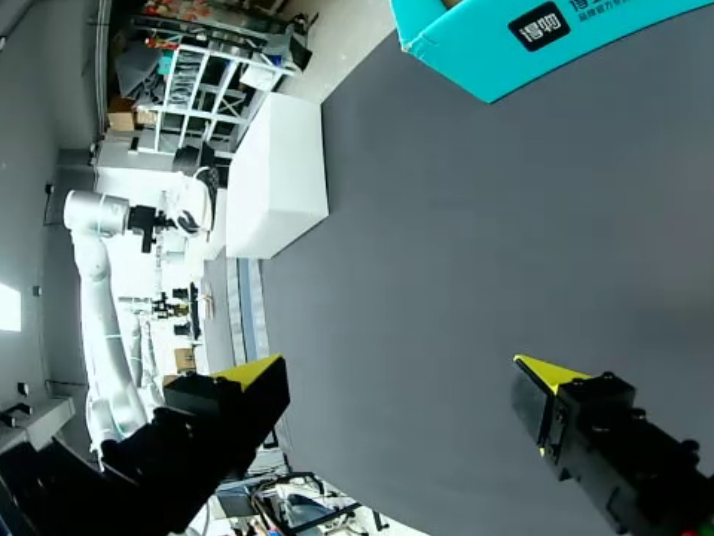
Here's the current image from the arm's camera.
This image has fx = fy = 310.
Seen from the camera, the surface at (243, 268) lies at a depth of 1359 mm.
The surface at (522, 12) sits 186 mm from the camera.
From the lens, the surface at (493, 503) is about 325 mm away.
